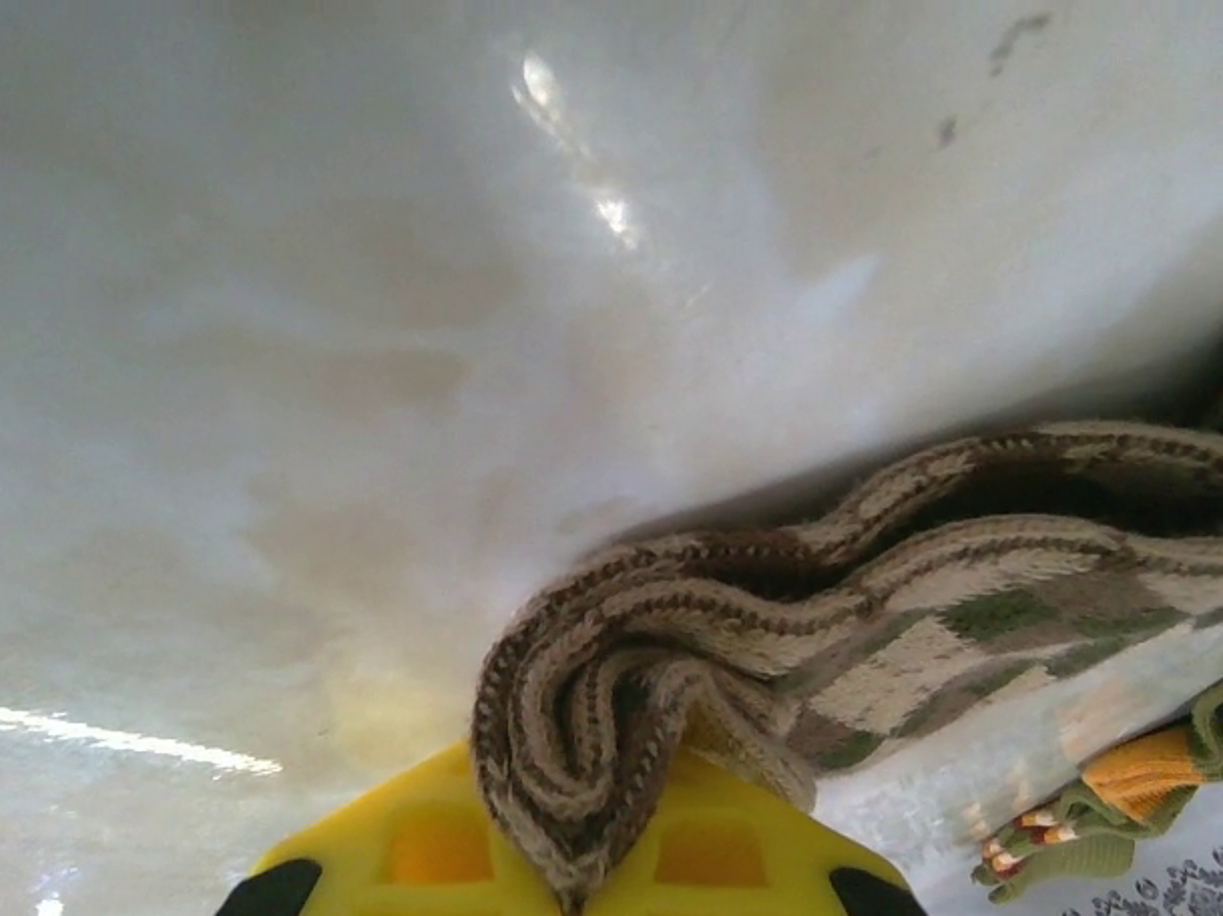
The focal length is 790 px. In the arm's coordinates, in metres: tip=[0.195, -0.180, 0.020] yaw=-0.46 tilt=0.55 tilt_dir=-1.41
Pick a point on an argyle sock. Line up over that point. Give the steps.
Argyle sock: pixel (842, 603)
Where the gripper would land: (548, 705)
Error right in the picture ≈ 0.030 m
Error up in the picture ≈ 0.024 m
Picture right, in the arm's axes = (cos(yaw), sin(yaw)) = (cos(-0.46), sin(-0.46)) = (0.896, -0.444)
Picture up, in the arm's axes = (-sin(yaw), cos(yaw)) = (0.444, 0.896)
Move = error right · picture right + error up · picture up = 0.030 · (0.896, -0.444) + 0.024 · (0.444, 0.896) = (0.038, 0.008) m
New position = tip + move = (0.195, -0.180) + (0.038, 0.008) = (0.233, -0.172) m
Length of the move = √(0.038² + 0.008²) = 0.039 m
Lined up before the move (within 0.02 m)? 0.039 ≥ 0.02, so no
